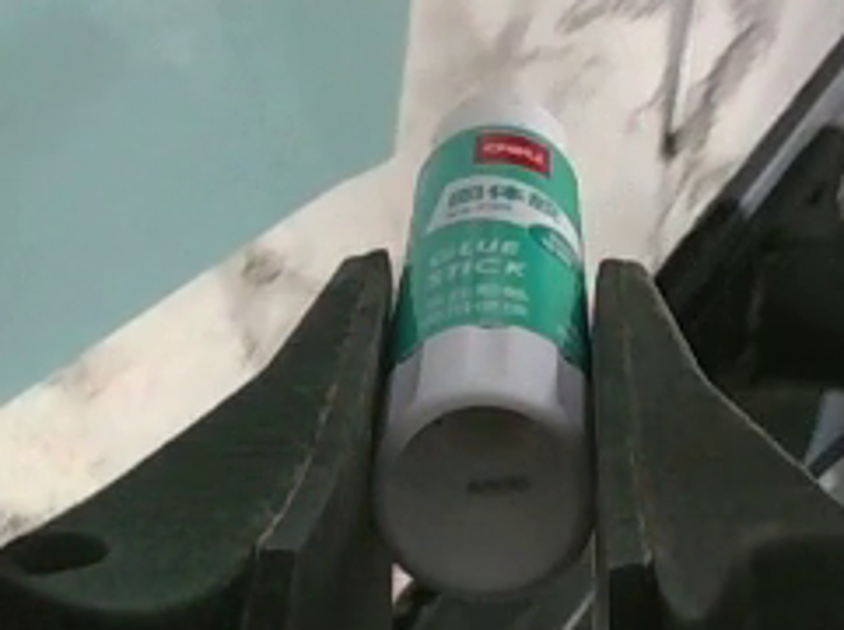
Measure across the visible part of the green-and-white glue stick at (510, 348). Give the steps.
Physical size: about 1.6 cm
Edges: (393, 348), (586, 348)
Apparent size = 586 - 393 = 193 px
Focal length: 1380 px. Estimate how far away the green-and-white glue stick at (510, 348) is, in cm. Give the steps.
Depth = focal length * physical size / apparent size = 1380 * 1.6 / 193 = 11.4 cm
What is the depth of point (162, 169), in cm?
33.4
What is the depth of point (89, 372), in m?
0.324
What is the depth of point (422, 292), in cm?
12.5
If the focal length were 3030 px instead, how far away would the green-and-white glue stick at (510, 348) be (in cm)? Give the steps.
Depth = focal length * physical size / apparent size = 3030 * 1.6 / 193 = 25.1 cm
